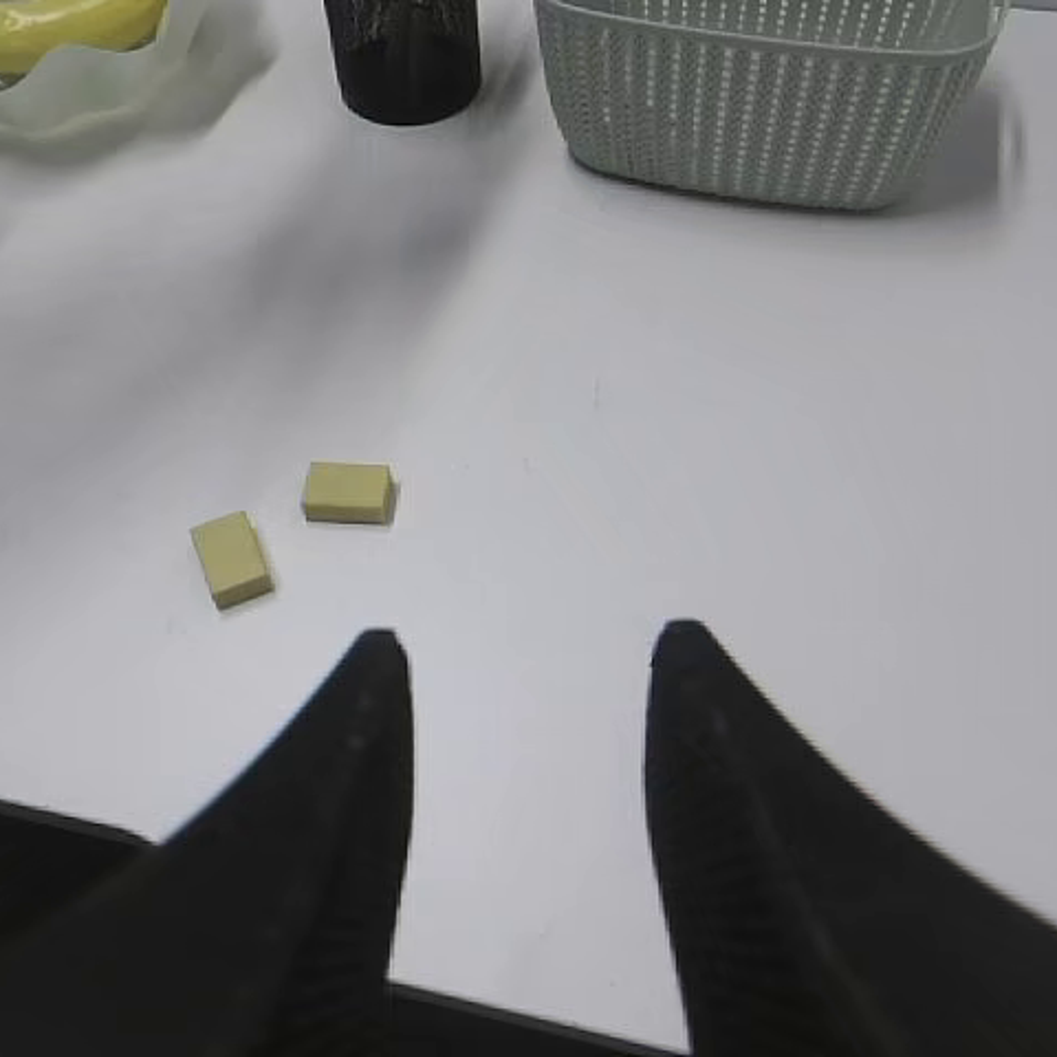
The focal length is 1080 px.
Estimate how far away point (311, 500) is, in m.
0.40
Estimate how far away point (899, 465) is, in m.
0.41
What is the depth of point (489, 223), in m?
0.51
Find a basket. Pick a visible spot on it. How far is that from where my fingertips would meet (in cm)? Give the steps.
Where the fingertips would meet: pixel (534, 714), depth ≈ 12.1 cm
Basket: pixel (820, 104), depth ≈ 45.1 cm
Ahead = object depth − fingertip depth = 45.1 − 12.1 = 33.0 cm
Right of the fingertips ≈ 11.6 cm
Down from the fingertips ≈ -18.4 cm
Distance = √(ahead² + right² + down²) = √(33.0² + 11.6² + (-18.4)²) = 39.5 cm
